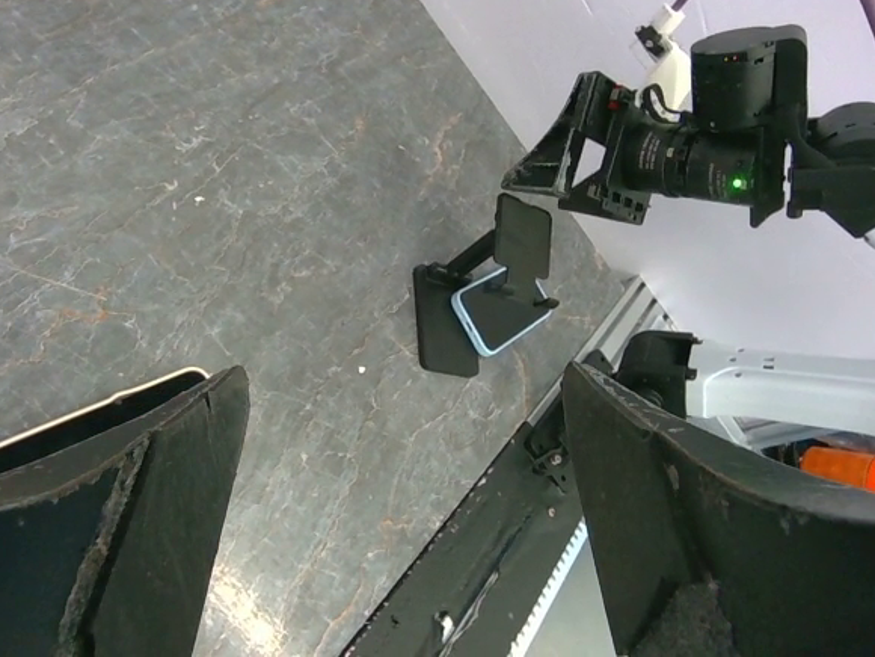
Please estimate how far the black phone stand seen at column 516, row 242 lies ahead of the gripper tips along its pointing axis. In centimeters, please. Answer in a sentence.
Ignoring sideways offset, the black phone stand is ahead of the fingertips along the tool axis by 29.5 centimetres.
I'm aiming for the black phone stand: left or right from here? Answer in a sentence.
In this image, the black phone stand sits on the gripper's right.
